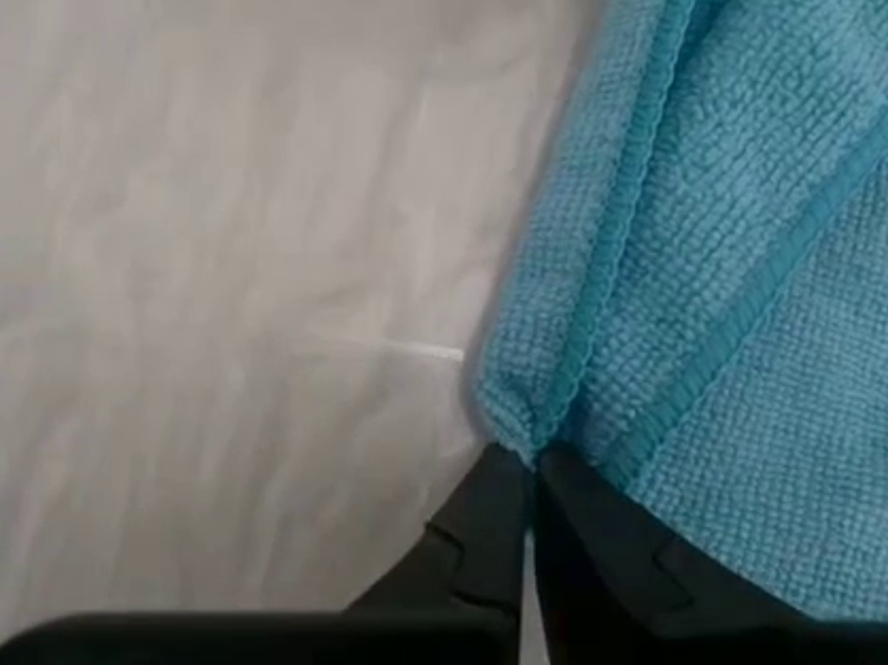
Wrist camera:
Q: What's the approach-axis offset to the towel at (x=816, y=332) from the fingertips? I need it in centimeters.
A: 1.5
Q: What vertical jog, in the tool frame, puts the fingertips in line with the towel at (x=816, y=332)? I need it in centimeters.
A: up: 1.7
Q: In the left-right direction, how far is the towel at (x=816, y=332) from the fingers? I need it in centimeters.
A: right: 4.9
